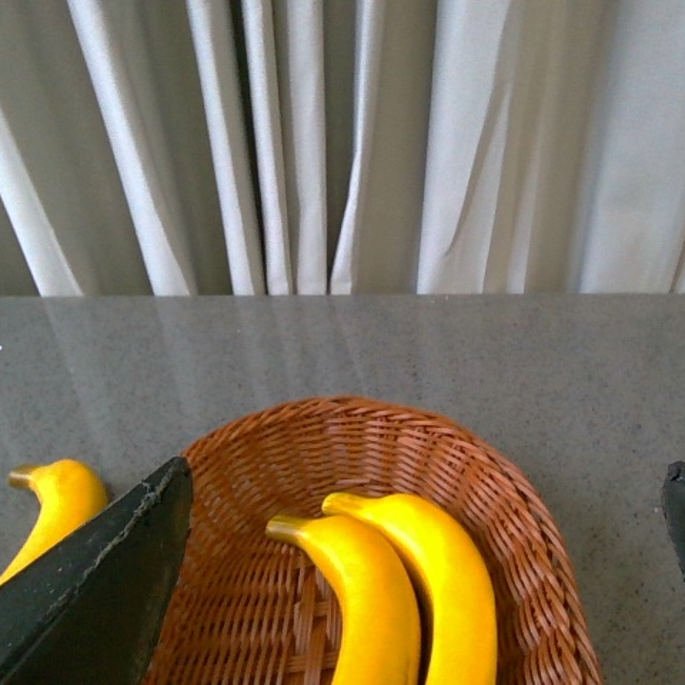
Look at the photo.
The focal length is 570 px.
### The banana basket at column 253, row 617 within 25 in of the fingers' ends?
yes

